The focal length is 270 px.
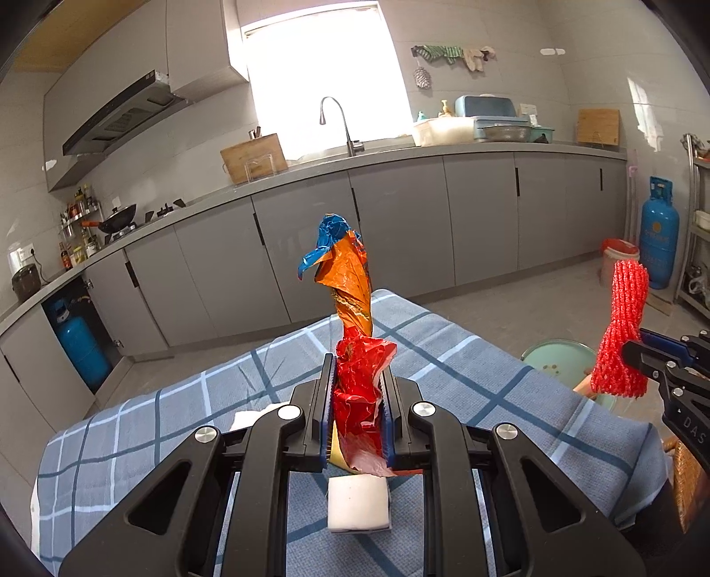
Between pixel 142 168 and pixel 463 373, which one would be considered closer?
pixel 463 373

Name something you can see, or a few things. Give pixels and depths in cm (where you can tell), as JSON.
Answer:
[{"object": "checked tablecloth", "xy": [466, 355], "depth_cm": 35.2}, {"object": "red net", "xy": [621, 333]}, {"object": "white sponge", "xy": [360, 502], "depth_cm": 18.4}]

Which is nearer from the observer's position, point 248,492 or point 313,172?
point 248,492

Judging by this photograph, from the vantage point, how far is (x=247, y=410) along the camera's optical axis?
0.331 meters

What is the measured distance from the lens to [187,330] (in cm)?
132.3

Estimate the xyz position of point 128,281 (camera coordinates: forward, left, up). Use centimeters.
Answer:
(114.7, 123.1, 5.6)

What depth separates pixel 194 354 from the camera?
4.580 ft

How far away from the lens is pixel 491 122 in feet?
3.630

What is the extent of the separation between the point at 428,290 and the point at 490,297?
342mm

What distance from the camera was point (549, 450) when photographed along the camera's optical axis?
18.7cm

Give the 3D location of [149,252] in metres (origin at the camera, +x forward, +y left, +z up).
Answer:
(1.111, 1.027, 0.196)

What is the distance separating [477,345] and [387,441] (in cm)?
34.4

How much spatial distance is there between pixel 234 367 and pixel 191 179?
1.606 metres

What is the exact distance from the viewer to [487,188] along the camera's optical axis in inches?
44.02

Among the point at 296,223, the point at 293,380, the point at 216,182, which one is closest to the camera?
the point at 293,380

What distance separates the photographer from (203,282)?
1.214 meters

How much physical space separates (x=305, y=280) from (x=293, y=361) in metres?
0.863

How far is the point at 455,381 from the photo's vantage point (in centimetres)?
31.8
